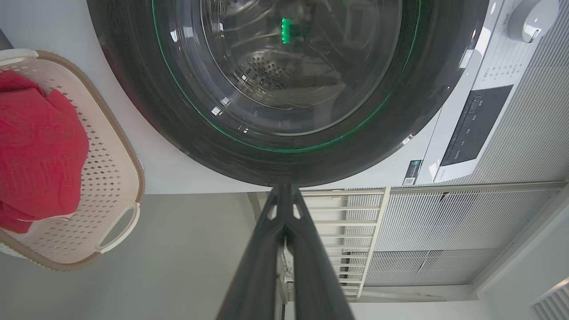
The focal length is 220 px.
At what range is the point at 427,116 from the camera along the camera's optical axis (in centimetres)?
30.1

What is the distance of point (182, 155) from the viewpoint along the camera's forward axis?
417 millimetres

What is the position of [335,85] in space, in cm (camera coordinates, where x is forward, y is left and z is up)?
(36.0, -8.6, 14.0)

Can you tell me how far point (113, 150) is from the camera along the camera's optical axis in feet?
1.332

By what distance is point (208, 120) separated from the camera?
0.375 m

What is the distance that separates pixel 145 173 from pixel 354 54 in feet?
1.518

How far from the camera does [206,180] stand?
0.443 meters

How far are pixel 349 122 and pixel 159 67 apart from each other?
0.313m

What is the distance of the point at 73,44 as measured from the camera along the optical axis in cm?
33.2

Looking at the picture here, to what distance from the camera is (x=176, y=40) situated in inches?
12.11

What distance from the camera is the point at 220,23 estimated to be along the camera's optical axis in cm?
31.8

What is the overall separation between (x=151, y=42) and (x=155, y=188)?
300mm

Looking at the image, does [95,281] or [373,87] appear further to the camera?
[95,281]

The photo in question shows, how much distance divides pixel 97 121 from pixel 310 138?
38.6 centimetres

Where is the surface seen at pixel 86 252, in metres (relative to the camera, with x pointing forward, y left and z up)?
(0.356, 0.349, -0.148)

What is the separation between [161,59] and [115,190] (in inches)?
11.67

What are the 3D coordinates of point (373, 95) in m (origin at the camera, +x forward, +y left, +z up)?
(0.335, -0.139, 0.116)

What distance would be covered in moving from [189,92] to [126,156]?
19.8cm

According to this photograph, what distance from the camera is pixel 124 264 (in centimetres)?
56.0

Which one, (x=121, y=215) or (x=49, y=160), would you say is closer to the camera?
(x=49, y=160)

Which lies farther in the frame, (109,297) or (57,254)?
(109,297)
